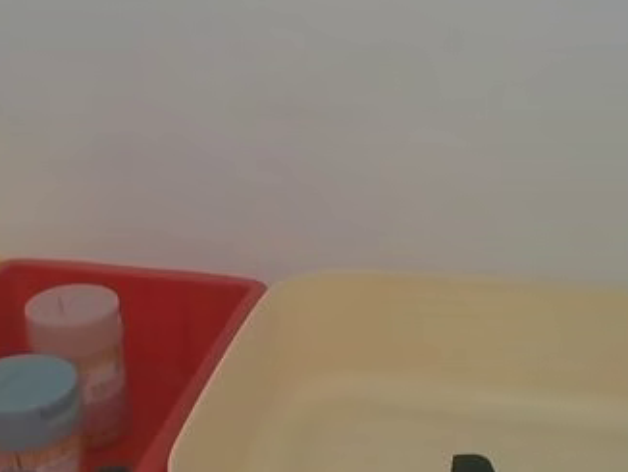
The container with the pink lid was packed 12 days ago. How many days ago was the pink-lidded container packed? It was packed 12 days ago.
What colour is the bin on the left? The bin on the left is red.
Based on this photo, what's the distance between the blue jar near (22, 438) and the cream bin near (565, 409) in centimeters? 30.1
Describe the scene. Two plastic bins sit side by side in front of a plain, pale wall. The one on the left holds two lidded containers, while no objects can be seen resting in the visible part of the other. Small dark tips, probably the gripper's, show at the bottom edge.
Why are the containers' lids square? The lids aren't square; they are round.
